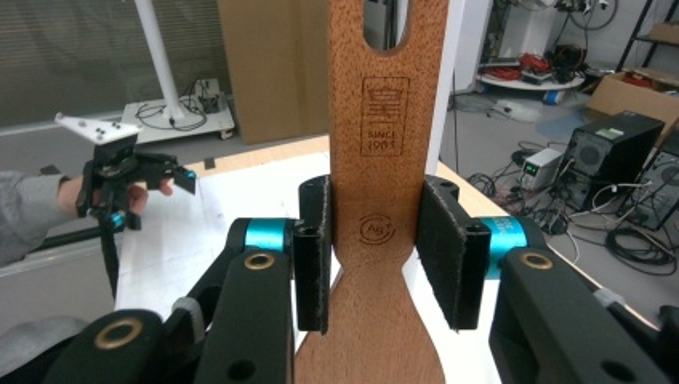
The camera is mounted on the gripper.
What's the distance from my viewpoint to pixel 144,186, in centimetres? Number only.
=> 53.0
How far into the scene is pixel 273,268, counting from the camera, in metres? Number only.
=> 0.065
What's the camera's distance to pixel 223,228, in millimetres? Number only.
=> 543
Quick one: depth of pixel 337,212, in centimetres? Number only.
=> 9.6
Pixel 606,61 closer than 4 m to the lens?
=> yep
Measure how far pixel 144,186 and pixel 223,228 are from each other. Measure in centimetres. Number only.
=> 13.4
